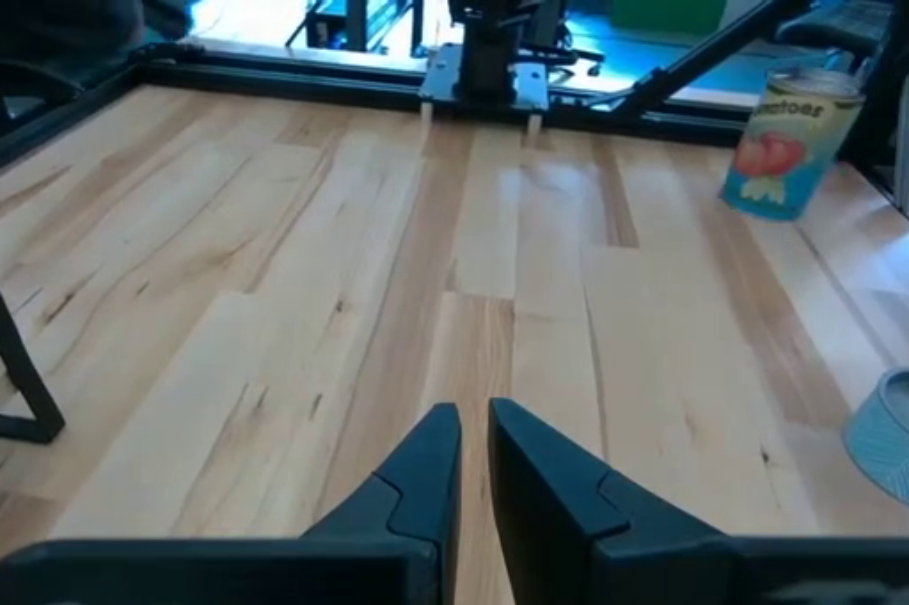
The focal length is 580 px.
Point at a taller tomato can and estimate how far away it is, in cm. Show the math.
Location: (796, 137)
Edges: (747, 121), (831, 160)
Span in pixels = √((831 − 747)² + (160 − 121)²) = 93 px
Actual span ≈ 6.7 cm
Distance = focal length × actual span / span in pixels = 580 × 6.7 / 93 = 41.8 cm
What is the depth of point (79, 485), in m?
0.242
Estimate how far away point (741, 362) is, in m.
0.321
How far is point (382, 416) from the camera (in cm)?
28.0
